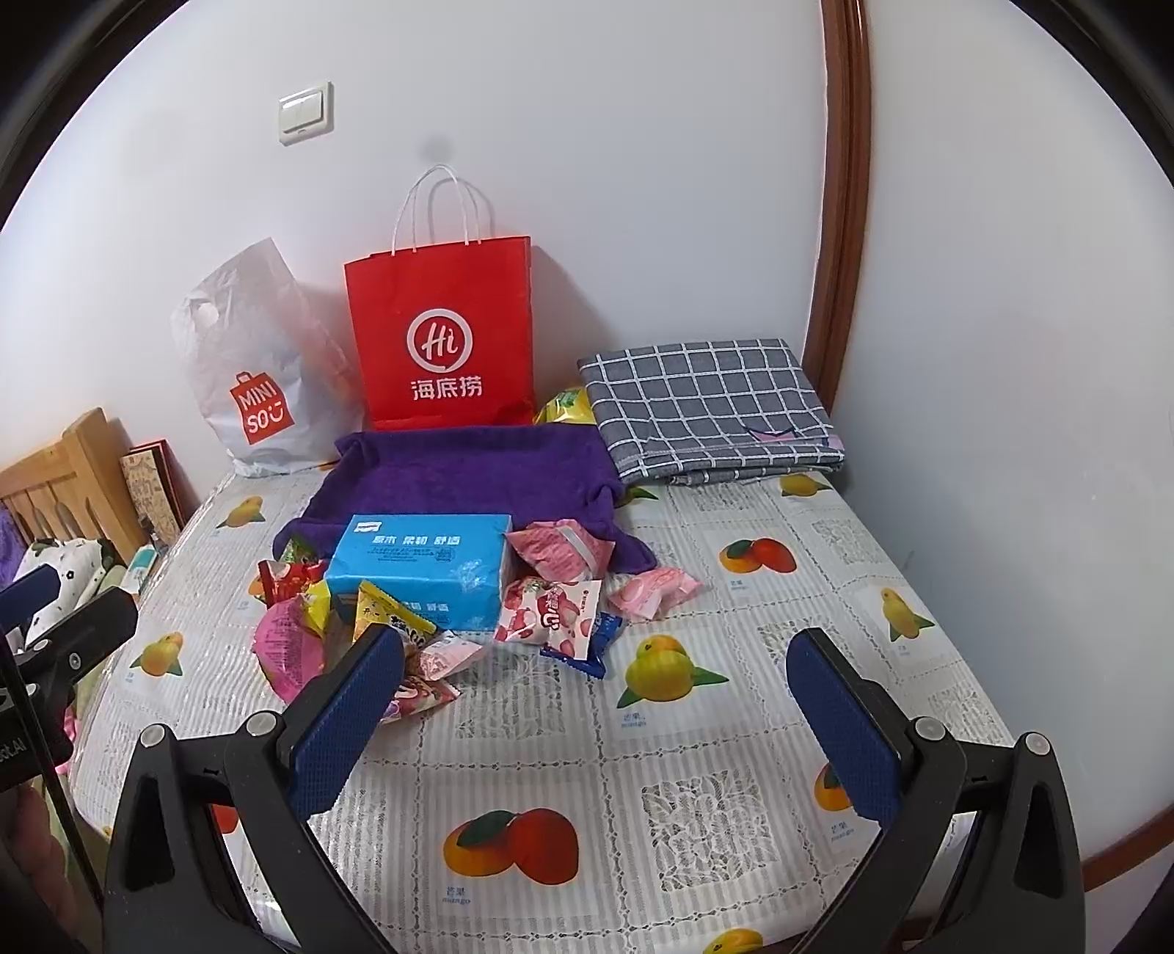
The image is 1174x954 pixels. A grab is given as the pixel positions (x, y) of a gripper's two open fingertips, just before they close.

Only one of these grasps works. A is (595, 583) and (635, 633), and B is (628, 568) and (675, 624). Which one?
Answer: B

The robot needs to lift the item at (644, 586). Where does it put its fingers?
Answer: [[630, 571], [675, 616]]

